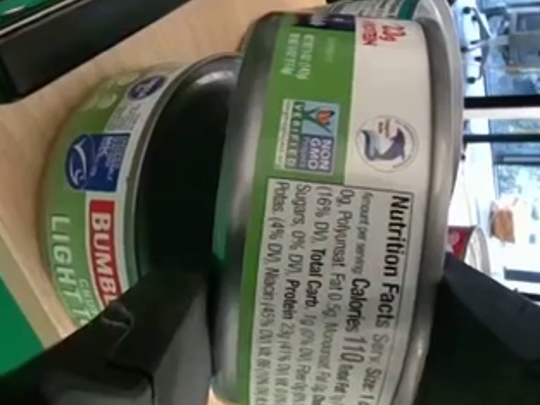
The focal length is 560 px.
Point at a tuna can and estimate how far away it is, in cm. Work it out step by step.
Location: (342, 131)
Edges: (218, 200), (446, 232)
Apparent size = sqrt((446 - 218)^2 + (232 - 200)^2) = 230 px
Real size ≈ 3.5 cm
Depth = focal length * real size / apparent size = 560 * 3.5 / 230 = 8.5 cm
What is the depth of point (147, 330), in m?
0.067
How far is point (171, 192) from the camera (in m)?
0.120
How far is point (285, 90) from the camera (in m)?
0.089
